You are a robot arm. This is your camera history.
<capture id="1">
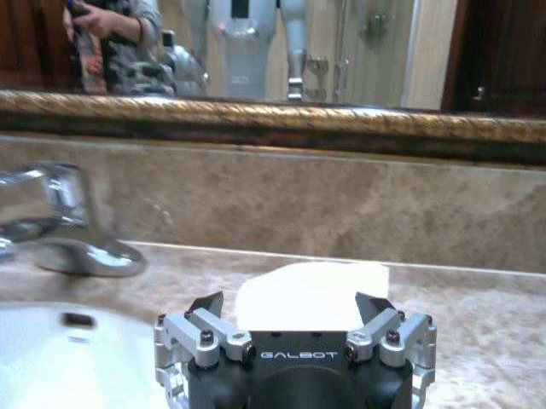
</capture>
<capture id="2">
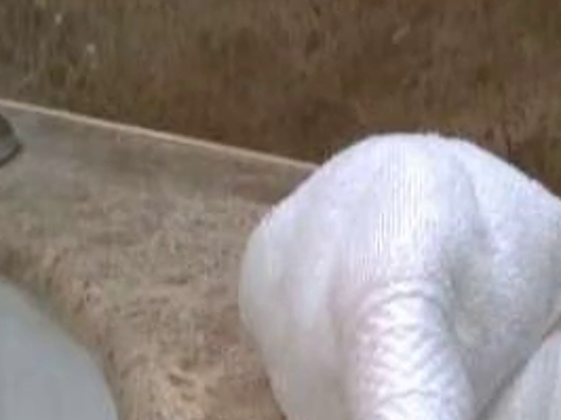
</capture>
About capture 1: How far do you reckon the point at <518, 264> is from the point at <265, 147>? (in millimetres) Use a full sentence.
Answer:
The actual distance between the point at <518, 264> and the point at <265, 147> is close to 421 mm.
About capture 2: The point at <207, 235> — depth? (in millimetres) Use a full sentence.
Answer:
The camera sees the point at <207, 235> at a depth of 373 mm.
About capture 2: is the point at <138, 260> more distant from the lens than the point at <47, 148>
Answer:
no
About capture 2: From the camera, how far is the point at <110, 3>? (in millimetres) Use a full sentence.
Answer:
The point at <110, 3> sits 447 mm from the camera.
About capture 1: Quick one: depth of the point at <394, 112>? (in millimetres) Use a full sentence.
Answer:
Seen from the camera, the point at <394, 112> lies at a depth of 379 mm.
